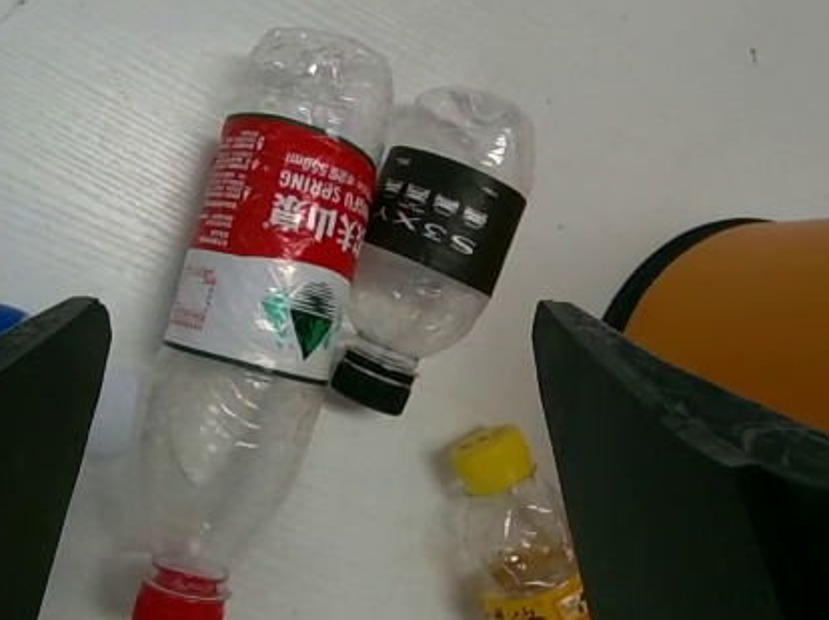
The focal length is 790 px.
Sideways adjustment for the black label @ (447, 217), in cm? Around 4.3 centimeters right.
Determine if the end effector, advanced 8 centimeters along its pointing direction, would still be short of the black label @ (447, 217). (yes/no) yes
